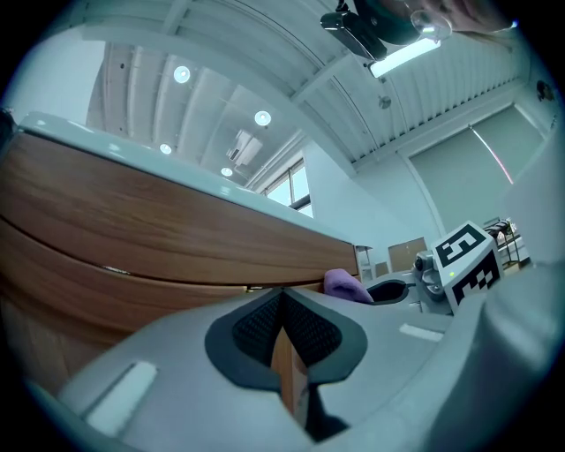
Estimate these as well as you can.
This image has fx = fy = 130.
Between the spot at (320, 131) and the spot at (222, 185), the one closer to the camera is the spot at (222, 185).
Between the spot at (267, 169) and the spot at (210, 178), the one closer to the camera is the spot at (210, 178).
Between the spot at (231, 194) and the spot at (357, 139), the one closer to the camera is the spot at (231, 194).
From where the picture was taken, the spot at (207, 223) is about 100 mm away.
